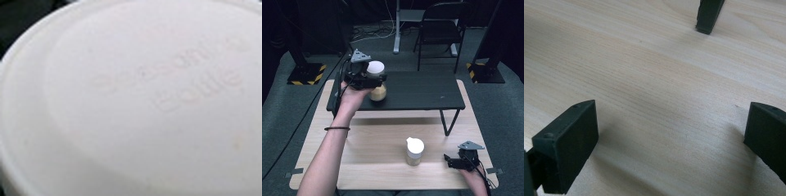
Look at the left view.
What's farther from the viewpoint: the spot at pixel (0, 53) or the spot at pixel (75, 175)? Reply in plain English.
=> The spot at pixel (0, 53) sits farther back.
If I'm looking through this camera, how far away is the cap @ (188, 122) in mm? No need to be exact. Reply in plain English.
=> Maybe 67 mm.
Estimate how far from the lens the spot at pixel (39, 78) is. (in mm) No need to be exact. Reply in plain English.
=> It's about 72 mm away.
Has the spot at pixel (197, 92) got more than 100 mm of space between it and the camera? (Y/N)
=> N.
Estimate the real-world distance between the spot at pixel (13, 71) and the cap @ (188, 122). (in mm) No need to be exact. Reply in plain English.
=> ~30 mm
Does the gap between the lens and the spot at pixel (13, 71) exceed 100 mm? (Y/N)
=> N.
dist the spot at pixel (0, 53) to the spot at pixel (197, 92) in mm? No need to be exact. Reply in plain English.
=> 1833 mm
